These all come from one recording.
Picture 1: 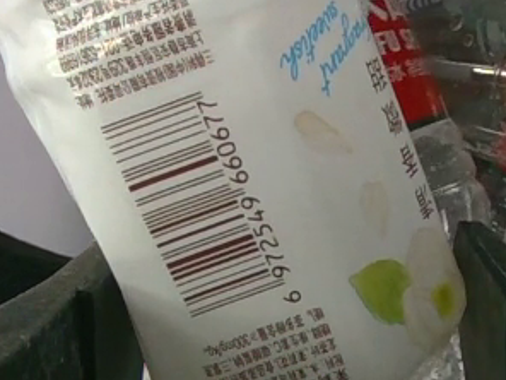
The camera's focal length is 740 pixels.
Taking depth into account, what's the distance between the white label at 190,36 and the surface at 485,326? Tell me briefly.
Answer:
Somewhere around 6.0 centimetres.
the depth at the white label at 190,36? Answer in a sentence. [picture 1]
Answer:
The white label at 190,36 sits about 10.2 centimetres away.
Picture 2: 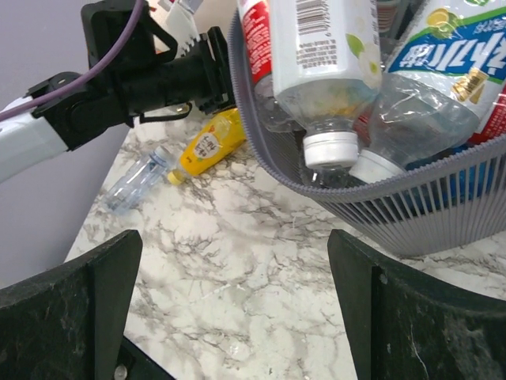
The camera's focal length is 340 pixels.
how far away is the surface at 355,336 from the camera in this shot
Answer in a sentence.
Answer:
It's 11.4 centimetres away.
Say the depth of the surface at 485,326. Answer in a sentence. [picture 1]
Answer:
The depth is 10.9 centimetres.
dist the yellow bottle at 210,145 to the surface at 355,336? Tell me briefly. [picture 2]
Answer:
53.5 centimetres or so.
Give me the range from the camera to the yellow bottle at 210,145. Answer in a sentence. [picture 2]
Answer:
The yellow bottle at 210,145 sits about 62.1 centimetres away.
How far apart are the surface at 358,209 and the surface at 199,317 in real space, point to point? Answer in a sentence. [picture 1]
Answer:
The distance is about 2.9 centimetres.
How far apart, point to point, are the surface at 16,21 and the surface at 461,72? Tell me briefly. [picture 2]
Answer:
Around 80.8 centimetres.
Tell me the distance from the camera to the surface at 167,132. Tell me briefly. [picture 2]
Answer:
About 78.7 centimetres from the camera.
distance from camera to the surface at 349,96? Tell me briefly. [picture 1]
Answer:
Close to 11.1 centimetres.
